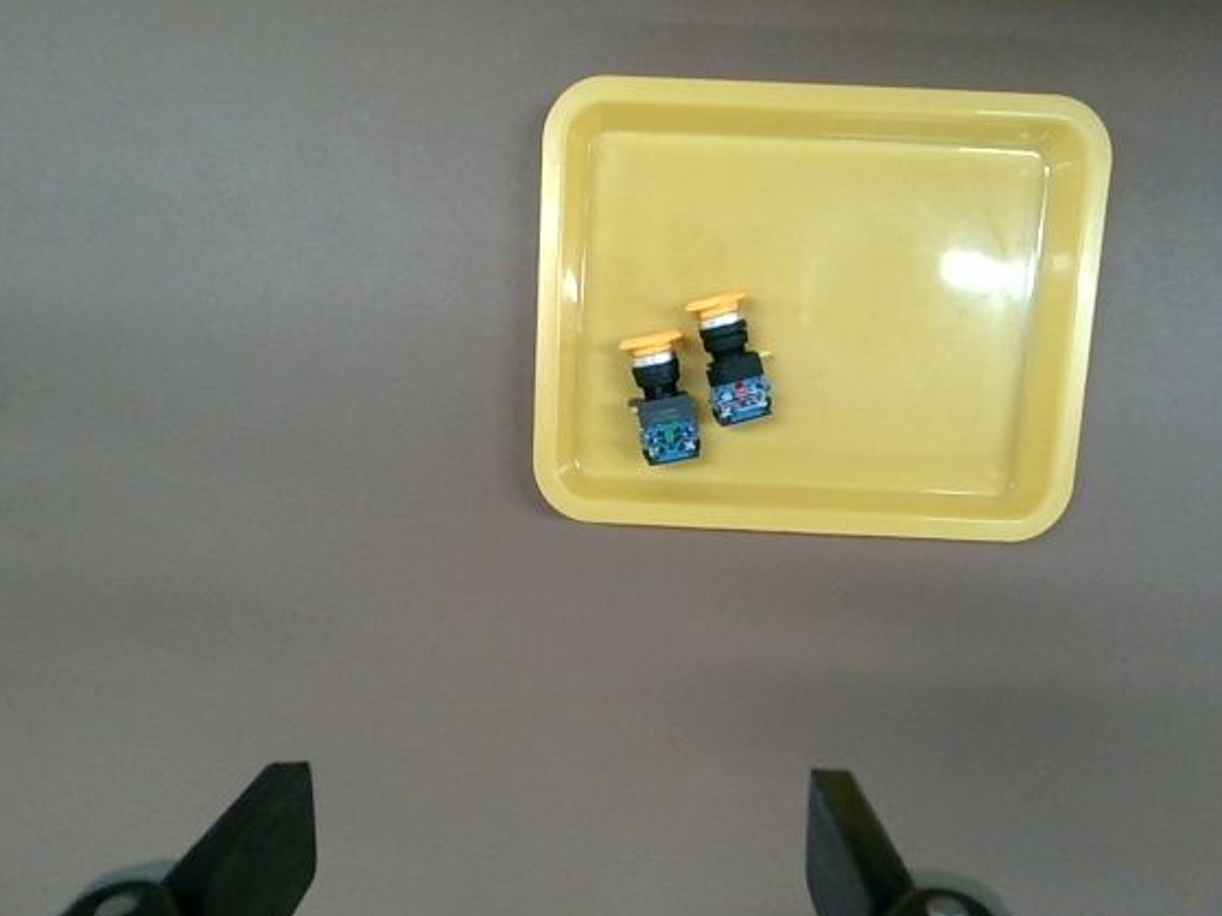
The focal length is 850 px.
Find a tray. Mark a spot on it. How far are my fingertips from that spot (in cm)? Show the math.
Where the fingertips would meet: pixel (568, 788), depth ≈ 16.4 cm
Tray: pixel (925, 390), depth ≈ 53.9 cm
Ahead = object depth − fingertip depth = 53.9 − 16.4 = 37.5 cm
Right of the fingertips ≈ 20.3 cm
Down from the fingertips ≈ -11.7 cm
Straight-line distance = √(ahead² + right² + down²) = √(37.5² + 20.3² + (-11.7)²) = 44.2 cm
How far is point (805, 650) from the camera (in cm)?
56.5
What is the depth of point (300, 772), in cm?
14.4
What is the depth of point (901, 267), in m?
0.53
